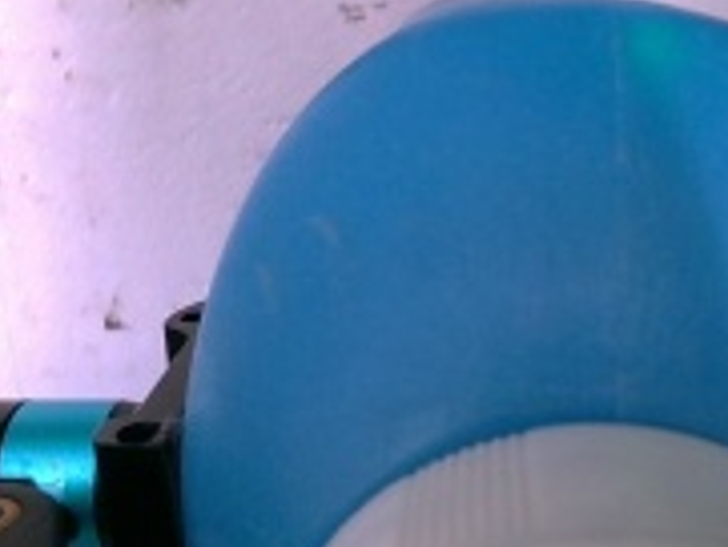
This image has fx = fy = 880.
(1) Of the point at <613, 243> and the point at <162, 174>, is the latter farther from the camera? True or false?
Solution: True
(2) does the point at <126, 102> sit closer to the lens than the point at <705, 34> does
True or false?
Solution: False
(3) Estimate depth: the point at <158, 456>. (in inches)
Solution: 3.7 inches
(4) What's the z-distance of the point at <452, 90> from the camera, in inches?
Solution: 3.3 inches
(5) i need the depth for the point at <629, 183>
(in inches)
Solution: 3.1 inches
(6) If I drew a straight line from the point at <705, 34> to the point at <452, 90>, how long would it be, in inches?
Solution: 1.0 inches
